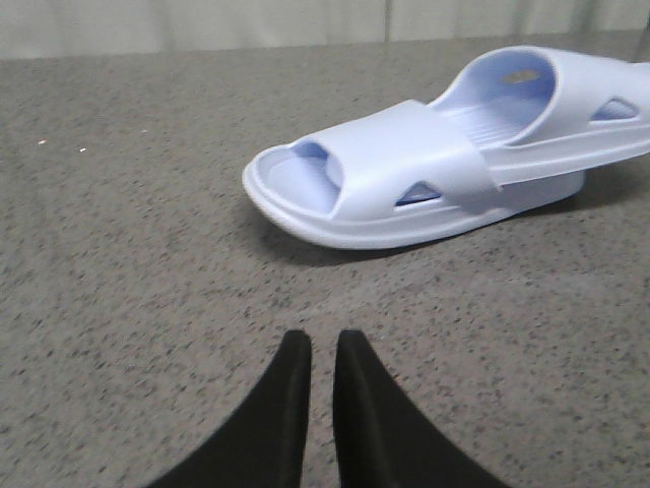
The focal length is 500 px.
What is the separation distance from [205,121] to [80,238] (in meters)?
0.16

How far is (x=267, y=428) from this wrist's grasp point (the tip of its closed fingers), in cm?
4.4

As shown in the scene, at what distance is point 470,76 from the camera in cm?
34.5

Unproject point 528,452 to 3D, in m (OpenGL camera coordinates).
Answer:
(0.079, -0.089, -0.198)

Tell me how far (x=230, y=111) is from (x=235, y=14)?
178mm

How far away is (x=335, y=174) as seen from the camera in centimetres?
28.0

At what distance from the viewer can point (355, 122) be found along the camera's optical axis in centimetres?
30.9

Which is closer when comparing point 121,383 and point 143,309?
point 121,383

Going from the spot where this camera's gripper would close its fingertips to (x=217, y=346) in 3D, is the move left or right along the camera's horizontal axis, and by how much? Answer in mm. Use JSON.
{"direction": "left", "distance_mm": 50}

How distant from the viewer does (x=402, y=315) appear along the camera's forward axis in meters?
0.25

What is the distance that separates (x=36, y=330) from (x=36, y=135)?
209 mm

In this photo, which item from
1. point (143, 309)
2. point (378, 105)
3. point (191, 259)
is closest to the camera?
point (143, 309)

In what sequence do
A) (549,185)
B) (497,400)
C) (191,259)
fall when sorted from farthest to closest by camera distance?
(549,185)
(191,259)
(497,400)

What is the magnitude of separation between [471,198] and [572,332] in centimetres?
8.6

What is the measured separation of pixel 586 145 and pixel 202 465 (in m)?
0.29

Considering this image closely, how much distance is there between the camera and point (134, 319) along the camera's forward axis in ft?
0.80

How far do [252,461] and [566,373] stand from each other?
204 mm

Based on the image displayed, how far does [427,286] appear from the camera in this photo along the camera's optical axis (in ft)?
0.88

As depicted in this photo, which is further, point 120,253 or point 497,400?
point 120,253

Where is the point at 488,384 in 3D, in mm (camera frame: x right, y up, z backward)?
(71, -71, -221)

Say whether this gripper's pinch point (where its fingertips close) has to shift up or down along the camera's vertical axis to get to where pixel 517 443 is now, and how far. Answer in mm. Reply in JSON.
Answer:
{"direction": "down", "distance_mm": 54}

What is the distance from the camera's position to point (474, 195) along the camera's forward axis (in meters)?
0.28

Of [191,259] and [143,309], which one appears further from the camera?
[191,259]

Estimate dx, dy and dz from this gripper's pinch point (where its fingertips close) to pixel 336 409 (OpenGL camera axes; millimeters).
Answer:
(3, -5, 12)

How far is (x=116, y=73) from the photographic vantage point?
1.612ft

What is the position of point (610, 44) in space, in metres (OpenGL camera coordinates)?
(0.348, 0.219, -0.617)

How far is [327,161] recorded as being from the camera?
0.972 ft
